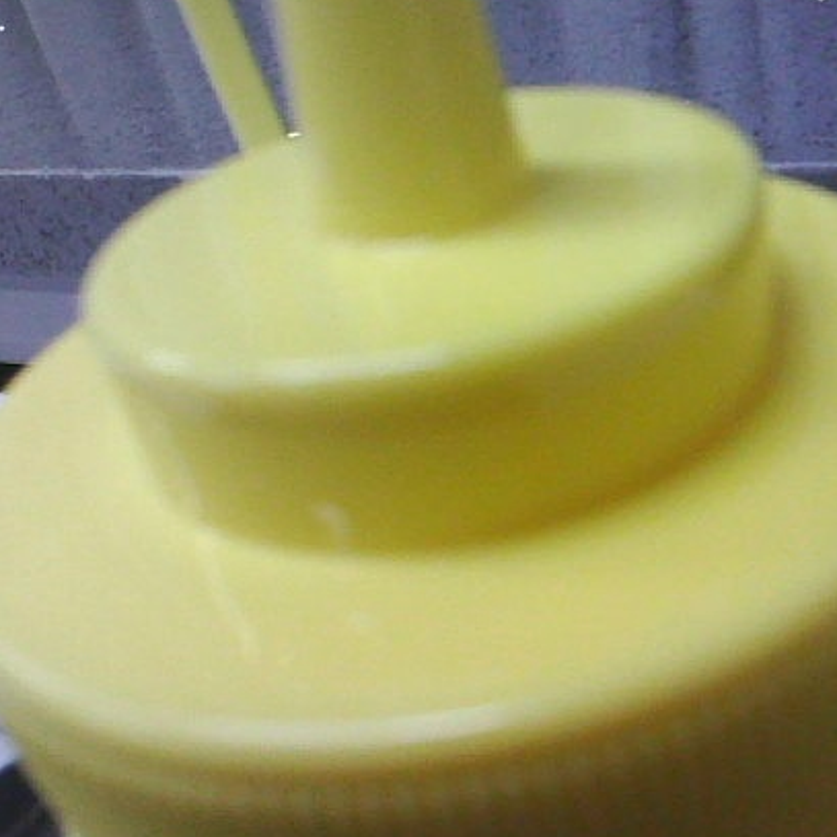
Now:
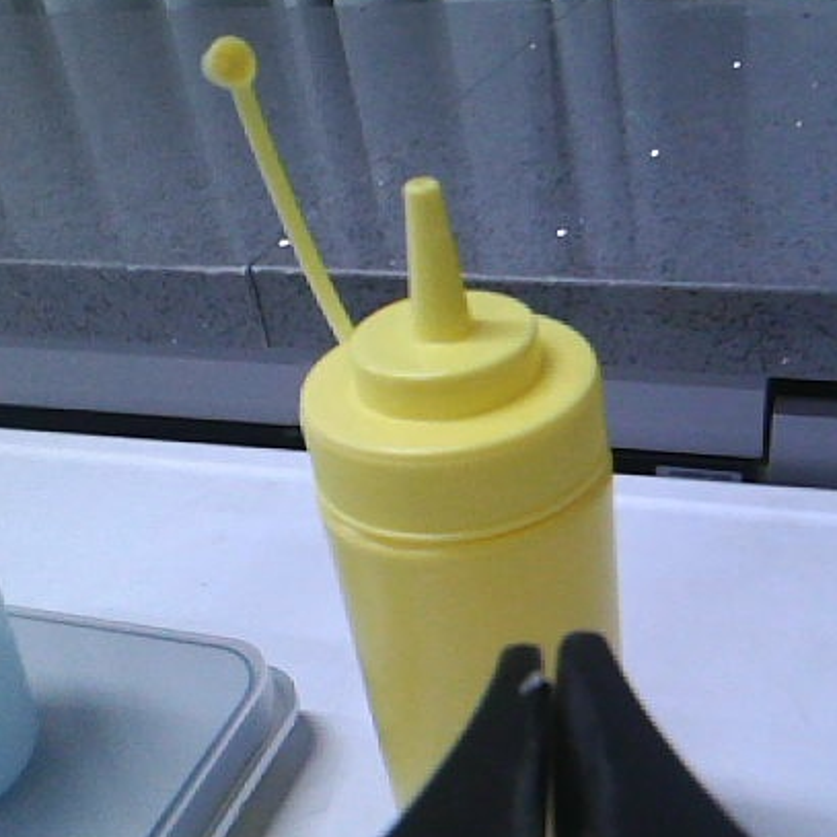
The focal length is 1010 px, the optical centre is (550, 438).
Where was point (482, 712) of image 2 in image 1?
on the gripper
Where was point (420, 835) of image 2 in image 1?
on the gripper
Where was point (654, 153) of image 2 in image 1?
out of view
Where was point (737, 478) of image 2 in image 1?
out of view
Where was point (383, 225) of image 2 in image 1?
hidden
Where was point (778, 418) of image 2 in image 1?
out of view
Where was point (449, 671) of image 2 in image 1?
out of view
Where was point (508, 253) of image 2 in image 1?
hidden
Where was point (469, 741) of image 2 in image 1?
on the gripper
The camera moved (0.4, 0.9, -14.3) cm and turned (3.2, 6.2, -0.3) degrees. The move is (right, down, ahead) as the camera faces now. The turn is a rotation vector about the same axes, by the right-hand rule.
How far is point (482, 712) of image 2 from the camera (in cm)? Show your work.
Same point in image 1: it moves with the camera, so can't triangulate
Depth ~ 9.4 cm
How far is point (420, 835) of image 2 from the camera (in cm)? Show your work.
Same point in image 1: it moves with the camera, so can't triangulate
Depth ~ 7.4 cm
